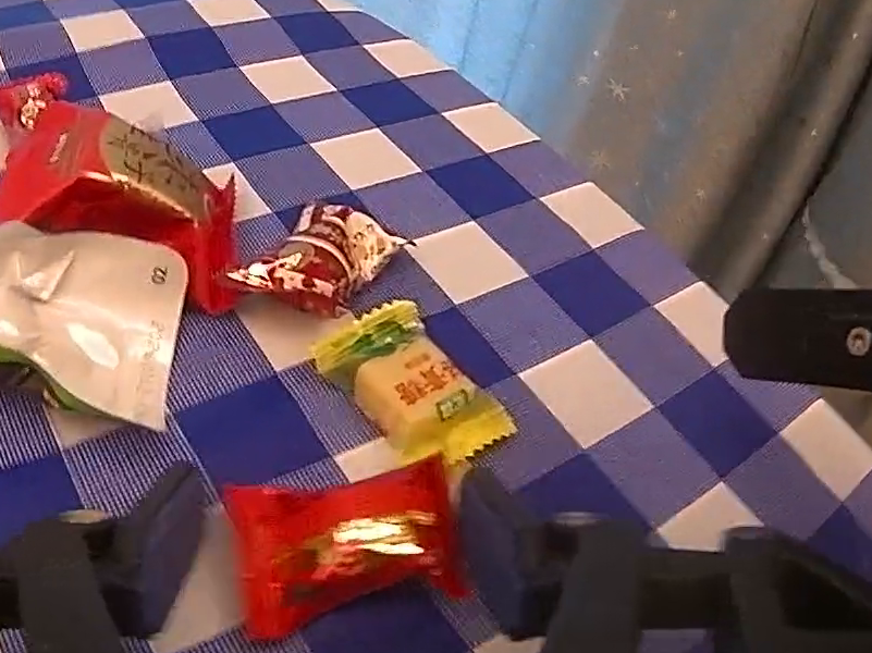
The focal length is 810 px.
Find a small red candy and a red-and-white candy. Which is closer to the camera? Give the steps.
Small red candy: pixel (351, 552), depth ≈ 14.9 cm
Red-and-white candy: pixel (318, 261), depth ≈ 20.6 cm
Comparison: 14.9 < 20.6
Closer to the camera: small red candy
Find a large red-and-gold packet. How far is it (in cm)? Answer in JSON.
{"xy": [111, 191], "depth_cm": 19.2}
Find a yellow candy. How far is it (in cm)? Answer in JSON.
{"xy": [416, 397], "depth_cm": 18.5}
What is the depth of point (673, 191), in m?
1.093
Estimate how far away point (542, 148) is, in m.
0.289
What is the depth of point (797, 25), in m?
0.874
